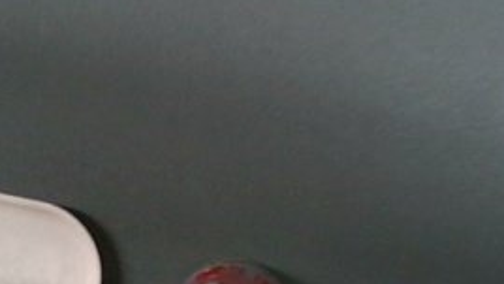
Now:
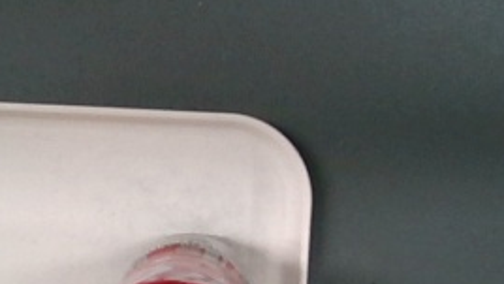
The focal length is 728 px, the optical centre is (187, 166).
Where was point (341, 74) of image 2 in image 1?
[149, 178]
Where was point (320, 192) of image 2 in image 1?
[117, 279]
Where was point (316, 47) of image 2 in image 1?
[131, 152]
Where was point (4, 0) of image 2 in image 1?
out of view
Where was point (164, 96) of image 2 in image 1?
out of view
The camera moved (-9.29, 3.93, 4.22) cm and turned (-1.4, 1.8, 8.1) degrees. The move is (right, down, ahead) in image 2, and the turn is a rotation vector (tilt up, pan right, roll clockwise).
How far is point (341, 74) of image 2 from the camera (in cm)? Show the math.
Match in image 1: (149, 178)
Lens distortion: small
Corrected for the turn = (149, 178) rotated by (1.4, -1.8, -8.1) degrees = (127, 167)
Parallax in x = 127 - 341 = -214 px
Pixels from centre = 127 - 187 = -60 px
Depth = (focal length × move right - pixels from centre × move ahead) / parallax = (728 × (-9.29) - (-60) × 4.22) / (-214) = (-6763.12 - (-253.2)) / (-214) = -6509.92 / (-214) = 30.4 cm
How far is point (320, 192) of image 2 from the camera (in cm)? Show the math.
Match in image 1: (117, 279)
Lens distortion: small
Corrected for the turn = (117, 279) rotated by (1.4, -1.8, -8.1) degrees = (110, 272)
Parallax in x = 110 - 320 = -210 px
Pixels from centre = 110 - 187 = -77 px
Depth = (focal length × move right - pixels from centre × move ahead) / parallax = (728 × (-9.29) - (-77) × 4.22) / (-210) = (-6763.12 - (-324.94)) / (-210) = -6438.18 / (-210) = 30.7 cm
